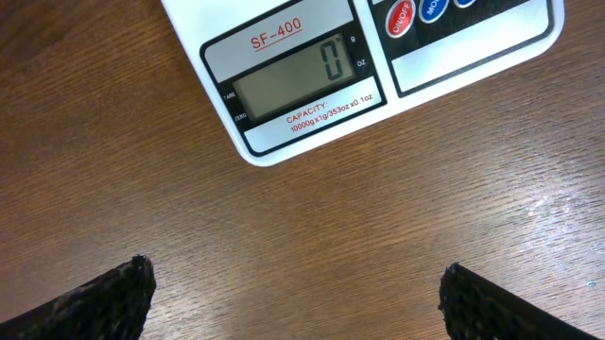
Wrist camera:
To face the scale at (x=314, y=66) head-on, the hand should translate 0.006 m to the right and 0.054 m up.
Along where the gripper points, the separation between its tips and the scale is 0.071 m.
